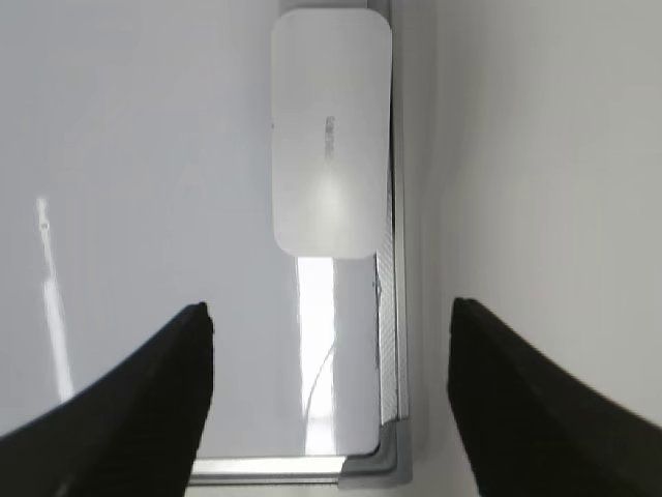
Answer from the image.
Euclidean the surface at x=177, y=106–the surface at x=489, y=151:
7 inches.
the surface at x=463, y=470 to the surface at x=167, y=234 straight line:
10 inches.
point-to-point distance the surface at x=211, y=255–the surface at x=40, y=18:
7 inches.
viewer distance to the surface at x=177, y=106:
12 inches.
